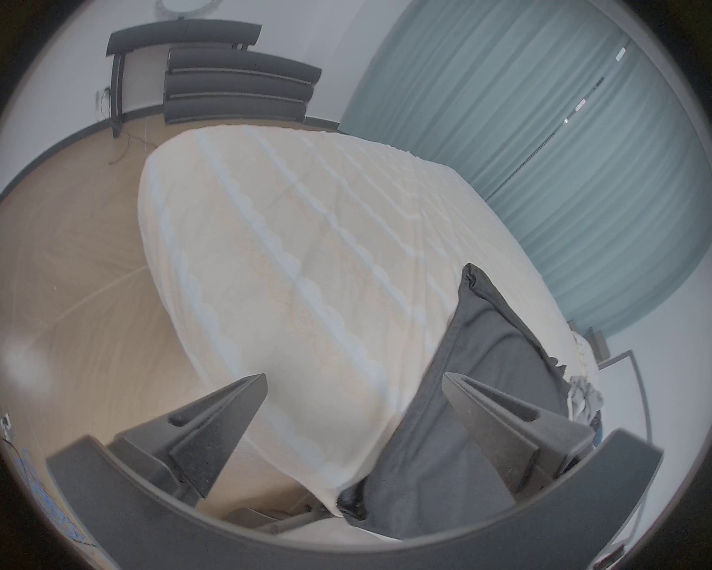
Query: dist the surface at (371,441) to the surface at (503,338)?
Result: 280 mm
Query: dist the surface at (324,307) to the surface at (213,150)?
Result: 242 mm
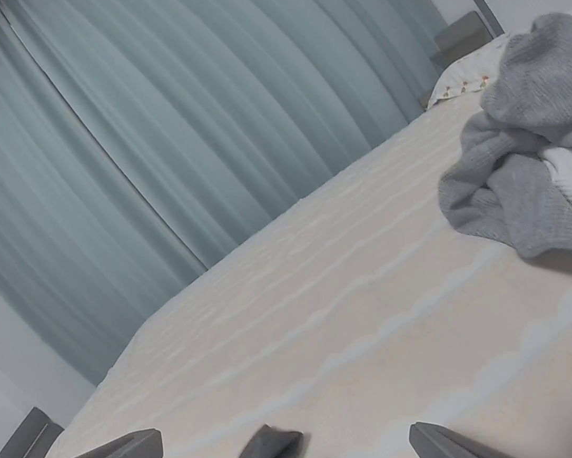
Query: dist the surface at (112,154) to the surface at (132,216)?
Result: 323 mm
Query: dist the surface at (472,311) to the surface at (53,208)?
Result: 1878 mm
